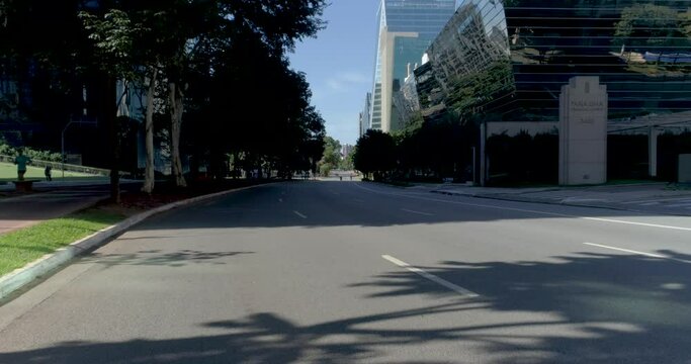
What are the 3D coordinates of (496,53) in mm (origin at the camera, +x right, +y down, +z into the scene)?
(16750, -14333, 69250)

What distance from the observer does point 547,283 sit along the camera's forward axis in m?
8.02

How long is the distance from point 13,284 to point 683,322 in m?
7.69

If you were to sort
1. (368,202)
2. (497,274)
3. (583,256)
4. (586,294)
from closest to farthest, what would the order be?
(586,294), (497,274), (583,256), (368,202)

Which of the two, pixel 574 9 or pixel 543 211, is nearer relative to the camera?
pixel 543 211

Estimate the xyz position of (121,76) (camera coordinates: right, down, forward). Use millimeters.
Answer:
(-6923, -3273, 19297)

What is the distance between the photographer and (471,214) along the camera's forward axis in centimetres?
2000

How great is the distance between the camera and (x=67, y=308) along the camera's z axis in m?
6.93

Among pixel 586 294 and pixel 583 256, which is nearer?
pixel 586 294

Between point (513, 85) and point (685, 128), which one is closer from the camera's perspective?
point (685, 128)

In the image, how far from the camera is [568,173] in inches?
1655

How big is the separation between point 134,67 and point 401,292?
14852 millimetres

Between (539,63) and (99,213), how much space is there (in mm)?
57662

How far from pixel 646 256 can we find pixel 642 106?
6582cm

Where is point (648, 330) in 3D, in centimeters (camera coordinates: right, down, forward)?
(284, 139, 585)

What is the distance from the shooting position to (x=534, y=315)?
251 inches

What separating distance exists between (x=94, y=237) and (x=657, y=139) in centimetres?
5144

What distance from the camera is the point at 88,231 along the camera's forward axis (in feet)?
43.8

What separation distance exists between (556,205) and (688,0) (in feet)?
170

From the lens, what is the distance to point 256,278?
8.61m

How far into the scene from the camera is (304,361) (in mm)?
5070

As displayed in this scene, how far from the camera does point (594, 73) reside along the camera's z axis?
67062mm

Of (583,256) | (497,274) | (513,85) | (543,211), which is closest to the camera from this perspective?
(497,274)
